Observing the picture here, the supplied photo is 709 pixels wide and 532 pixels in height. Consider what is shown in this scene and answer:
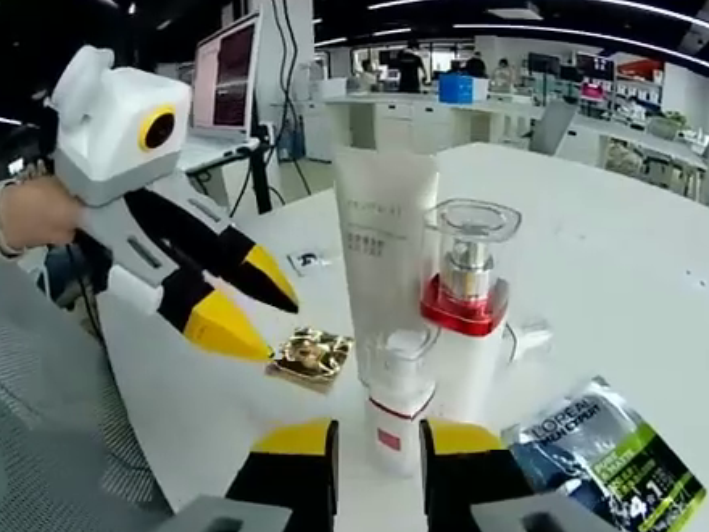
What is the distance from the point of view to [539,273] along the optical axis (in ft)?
1.218

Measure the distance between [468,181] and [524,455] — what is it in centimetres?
60.4

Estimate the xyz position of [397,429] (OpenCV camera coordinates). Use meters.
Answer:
(0.020, 0.082, 0.155)

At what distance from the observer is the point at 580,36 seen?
3.552 meters

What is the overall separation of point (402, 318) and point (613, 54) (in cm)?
615.7

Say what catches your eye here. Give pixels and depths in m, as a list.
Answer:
- matt white tube (385, 245): 0.163 m

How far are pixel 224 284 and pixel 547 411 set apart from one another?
1.249 ft

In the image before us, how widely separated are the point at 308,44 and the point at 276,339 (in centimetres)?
446.9

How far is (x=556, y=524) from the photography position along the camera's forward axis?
1.61 inches

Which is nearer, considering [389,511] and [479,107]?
[389,511]

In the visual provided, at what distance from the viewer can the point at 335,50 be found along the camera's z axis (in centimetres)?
491.9

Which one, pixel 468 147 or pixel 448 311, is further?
pixel 468 147

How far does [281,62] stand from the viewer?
3.584m

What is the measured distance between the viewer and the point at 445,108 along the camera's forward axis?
2.394 metres

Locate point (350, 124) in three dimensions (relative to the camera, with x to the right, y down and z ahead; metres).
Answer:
(-0.066, -1.604, 3.638)

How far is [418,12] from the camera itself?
14.035 ft

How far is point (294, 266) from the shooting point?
433 millimetres

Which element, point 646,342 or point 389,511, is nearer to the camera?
point 389,511
